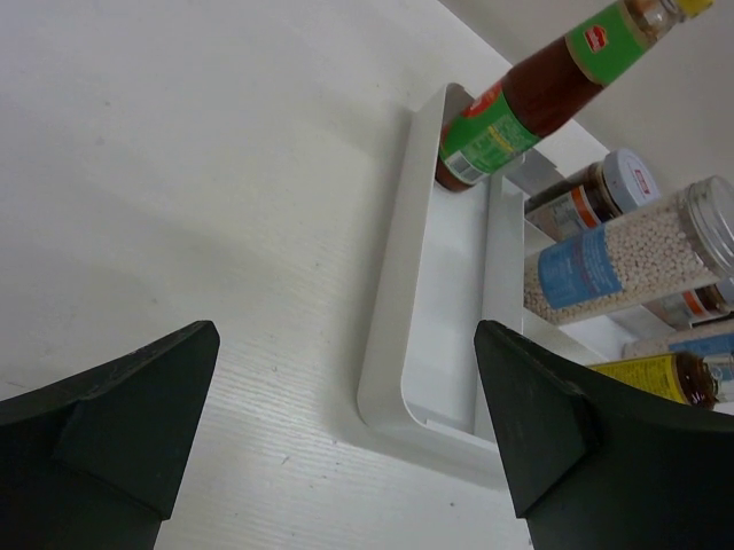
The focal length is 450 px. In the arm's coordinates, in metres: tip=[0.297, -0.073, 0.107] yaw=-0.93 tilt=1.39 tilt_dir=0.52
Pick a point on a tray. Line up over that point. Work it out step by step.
Tray: at (396, 344)
Spot straight below the gripper: (241, 388)
Offset right in the picture ≈ 0.070 m
Offset up in the picture ≈ 0.025 m
Picture right, in the arm's axes = (cos(yaw), sin(yaw)) = (cos(-0.93), sin(-0.93)) = (0.598, -0.802)
Picture up, in the arm's axes = (-sin(yaw), cos(yaw)) = (0.802, 0.598)
Move = offset right × picture right + offset up × picture up = 0.070 × (0.598, -0.802) + 0.025 × (0.802, 0.598) = (0.062, -0.041) m
New position = tip + move = (0.297, -0.073) + (0.062, -0.041) = (0.359, -0.114) m
Distance to move = √(0.062² + (-0.041)²) = 0.074 m
Already lined up (within 0.02 m)? 0.074 ≥ 0.02, so no
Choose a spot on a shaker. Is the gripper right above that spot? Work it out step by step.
Shaker: at (642, 252)
Spot straight below the gripper: (241, 388)
Offset right in the picture ≈ 0.192 m
Offset up in the picture ≈ 0.080 m
Picture right, in the arm's axes = (cos(yaw), sin(yaw)) = (cos(-0.93), sin(-0.93)) = (0.598, -0.802)
Picture up, in the arm's axes = (-sin(yaw), cos(yaw)) = (0.802, 0.598)
Move = offset right × picture right + offset up × picture up = 0.192 × (0.598, -0.802) + 0.080 × (0.802, 0.598) = (0.179, -0.106) m
New position = tip + move = (0.297, -0.073) + (0.179, -0.106) = (0.476, -0.179) m
Distance to move = √(0.179² + (-0.106)²) = 0.208 m
Lined up (within 0.02 m)? 0.208 ≥ 0.02, so no
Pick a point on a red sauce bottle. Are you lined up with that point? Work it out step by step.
Red sauce bottle: at (539, 92)
Spot straight below the gripper: (241, 388)
Offset right in the picture ≈ 0.130 m
Offset up in the picture ≈ 0.181 m
Picture right, in the arm's axes = (cos(yaw), sin(yaw)) = (cos(-0.93), sin(-0.93)) = (0.598, -0.802)
Picture up, in the arm's axes = (-sin(yaw), cos(yaw)) = (0.802, 0.598)
Move = offset right × picture right + offset up × picture up = 0.130 × (0.598, -0.802) + 0.181 × (0.802, 0.598) = (0.223, 0.004) m
New position = tip + move = (0.297, -0.073) + (0.223, 0.004) = (0.520, -0.069) m
Distance to move = √(0.223² + 0.004²) = 0.223 m
Lined up (within 0.02 m)? 0.223 ≥ 0.02, so no
